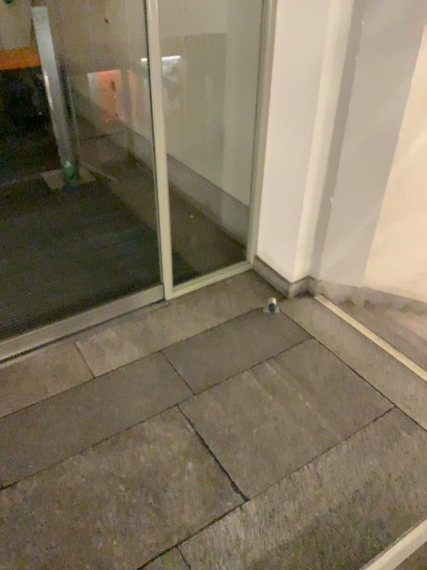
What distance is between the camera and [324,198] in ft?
8.67

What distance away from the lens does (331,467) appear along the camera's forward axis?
1943mm

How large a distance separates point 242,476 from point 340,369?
79cm

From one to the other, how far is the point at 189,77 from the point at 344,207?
1.55 m

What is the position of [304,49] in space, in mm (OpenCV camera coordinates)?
(435, -1085, 2236)

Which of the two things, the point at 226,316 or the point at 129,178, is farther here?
the point at 129,178

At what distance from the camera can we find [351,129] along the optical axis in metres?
2.42

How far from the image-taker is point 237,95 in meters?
2.95

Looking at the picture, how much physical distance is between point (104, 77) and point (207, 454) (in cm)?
389

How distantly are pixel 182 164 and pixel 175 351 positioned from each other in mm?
1911

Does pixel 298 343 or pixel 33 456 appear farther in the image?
pixel 298 343

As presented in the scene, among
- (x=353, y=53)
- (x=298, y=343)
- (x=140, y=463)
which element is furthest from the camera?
(x=298, y=343)

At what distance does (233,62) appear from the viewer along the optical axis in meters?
2.88

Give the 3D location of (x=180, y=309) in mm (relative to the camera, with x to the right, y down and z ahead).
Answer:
(-188, 177, 2742)

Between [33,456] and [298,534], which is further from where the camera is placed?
[33,456]

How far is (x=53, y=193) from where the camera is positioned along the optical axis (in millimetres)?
3982

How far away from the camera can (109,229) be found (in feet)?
11.4

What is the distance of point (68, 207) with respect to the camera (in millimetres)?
3779

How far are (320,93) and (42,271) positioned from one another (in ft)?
6.50

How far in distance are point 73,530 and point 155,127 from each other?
176cm

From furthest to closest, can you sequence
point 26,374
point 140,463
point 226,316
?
point 226,316 > point 26,374 > point 140,463

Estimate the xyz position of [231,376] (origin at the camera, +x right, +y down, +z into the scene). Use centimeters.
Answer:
(9, 48, 234)

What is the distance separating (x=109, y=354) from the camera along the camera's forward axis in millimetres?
2449
